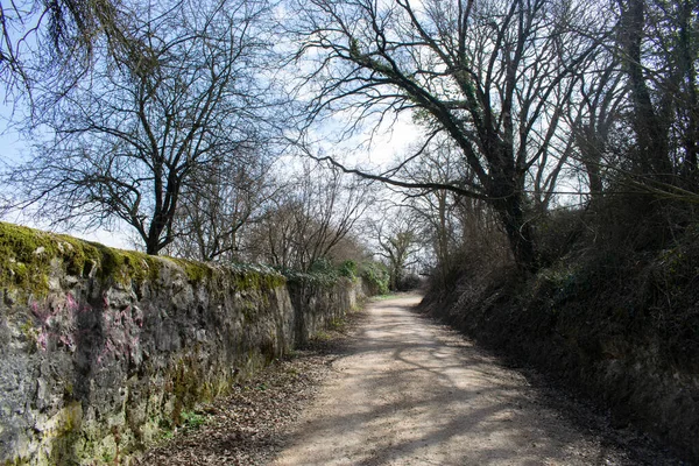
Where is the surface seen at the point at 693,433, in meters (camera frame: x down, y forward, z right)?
(1.85, 4.23, 3.17)

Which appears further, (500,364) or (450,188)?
(450,188)

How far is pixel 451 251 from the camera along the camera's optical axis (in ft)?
81.3

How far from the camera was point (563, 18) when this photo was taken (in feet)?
24.4

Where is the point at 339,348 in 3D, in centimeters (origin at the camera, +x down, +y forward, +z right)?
(288, 1145, -25)

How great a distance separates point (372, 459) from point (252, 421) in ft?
6.34

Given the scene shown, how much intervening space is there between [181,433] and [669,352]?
5.39m

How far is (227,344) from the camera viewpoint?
22.2ft

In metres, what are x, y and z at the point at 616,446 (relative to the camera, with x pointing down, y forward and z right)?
(2.18, 4.68, 2.72)

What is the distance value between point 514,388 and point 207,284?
477 centimetres

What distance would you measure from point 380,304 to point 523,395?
27.5 metres

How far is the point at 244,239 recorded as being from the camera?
16359 millimetres

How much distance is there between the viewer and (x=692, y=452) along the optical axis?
163 inches

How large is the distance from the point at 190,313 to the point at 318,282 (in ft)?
30.7

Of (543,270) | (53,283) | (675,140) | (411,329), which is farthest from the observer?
(411,329)

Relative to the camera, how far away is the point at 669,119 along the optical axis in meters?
6.50

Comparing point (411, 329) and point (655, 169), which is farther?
point (411, 329)

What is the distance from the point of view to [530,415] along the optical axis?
5621mm

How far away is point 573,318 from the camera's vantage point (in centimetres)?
773

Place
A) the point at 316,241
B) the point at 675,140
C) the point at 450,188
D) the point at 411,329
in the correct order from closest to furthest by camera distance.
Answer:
the point at 675,140, the point at 450,188, the point at 411,329, the point at 316,241

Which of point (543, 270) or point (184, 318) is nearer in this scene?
point (184, 318)

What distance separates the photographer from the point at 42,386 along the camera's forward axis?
3.08 m

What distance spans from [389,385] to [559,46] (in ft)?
21.5
